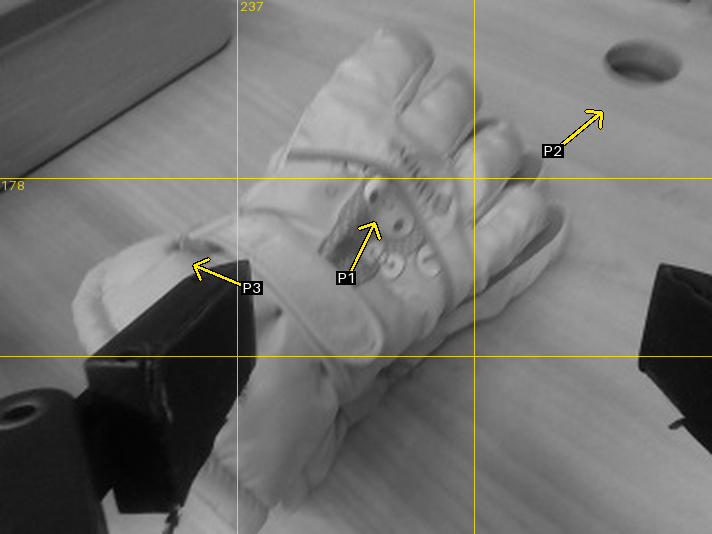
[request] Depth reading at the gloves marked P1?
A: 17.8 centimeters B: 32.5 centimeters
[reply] A
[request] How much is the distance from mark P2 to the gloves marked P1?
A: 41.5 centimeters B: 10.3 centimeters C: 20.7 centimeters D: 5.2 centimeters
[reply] C
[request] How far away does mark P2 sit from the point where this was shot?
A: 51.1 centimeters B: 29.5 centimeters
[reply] B
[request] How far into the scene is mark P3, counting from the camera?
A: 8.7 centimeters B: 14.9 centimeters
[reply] B
